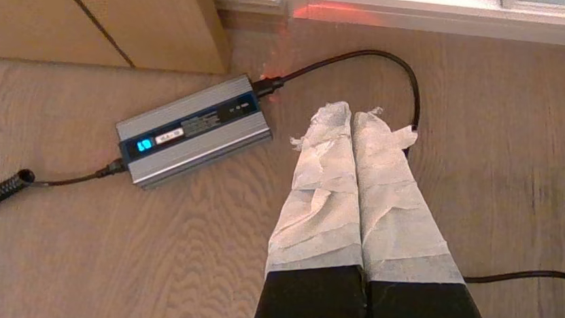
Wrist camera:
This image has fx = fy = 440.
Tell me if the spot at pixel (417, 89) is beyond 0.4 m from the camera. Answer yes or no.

Yes

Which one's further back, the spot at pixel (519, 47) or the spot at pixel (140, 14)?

It's the spot at pixel (519, 47).

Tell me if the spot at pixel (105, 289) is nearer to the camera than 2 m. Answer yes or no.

Yes

